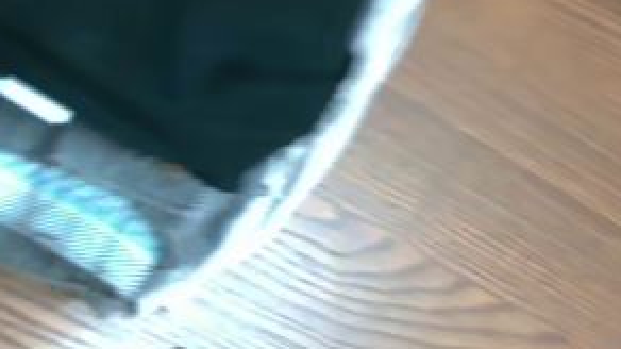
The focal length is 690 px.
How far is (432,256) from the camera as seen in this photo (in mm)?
443

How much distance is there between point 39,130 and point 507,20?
340 mm

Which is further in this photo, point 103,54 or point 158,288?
point 158,288

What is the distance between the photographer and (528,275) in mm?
472

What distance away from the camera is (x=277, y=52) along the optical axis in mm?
271

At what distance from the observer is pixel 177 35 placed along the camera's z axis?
249 millimetres

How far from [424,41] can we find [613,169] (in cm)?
17.4

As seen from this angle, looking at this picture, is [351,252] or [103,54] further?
[351,252]

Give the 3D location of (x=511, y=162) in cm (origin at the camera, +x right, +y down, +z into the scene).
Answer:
(13.4, -0.9, 47.8)

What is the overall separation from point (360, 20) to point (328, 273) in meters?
0.173

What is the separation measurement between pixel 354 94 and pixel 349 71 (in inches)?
3.89

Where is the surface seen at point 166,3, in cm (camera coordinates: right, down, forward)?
(-5.3, -6.3, 24.8)

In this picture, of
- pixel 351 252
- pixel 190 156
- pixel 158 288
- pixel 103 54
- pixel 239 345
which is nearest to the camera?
pixel 103 54

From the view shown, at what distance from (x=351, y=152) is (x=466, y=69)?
0.107 m

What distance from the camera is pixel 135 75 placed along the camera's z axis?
0.790ft

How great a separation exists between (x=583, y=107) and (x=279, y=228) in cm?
25.3

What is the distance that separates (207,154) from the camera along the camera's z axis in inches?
10.73

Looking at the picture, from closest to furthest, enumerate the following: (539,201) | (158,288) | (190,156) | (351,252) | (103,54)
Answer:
1. (103,54)
2. (190,156)
3. (158,288)
4. (351,252)
5. (539,201)

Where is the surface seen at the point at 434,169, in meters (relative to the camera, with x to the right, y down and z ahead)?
(0.079, -0.004, 0.452)

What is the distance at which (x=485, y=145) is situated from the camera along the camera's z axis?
47.1 cm

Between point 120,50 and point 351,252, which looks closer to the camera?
point 120,50

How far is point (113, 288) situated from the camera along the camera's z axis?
0.290 meters

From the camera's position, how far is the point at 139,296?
12.21 inches
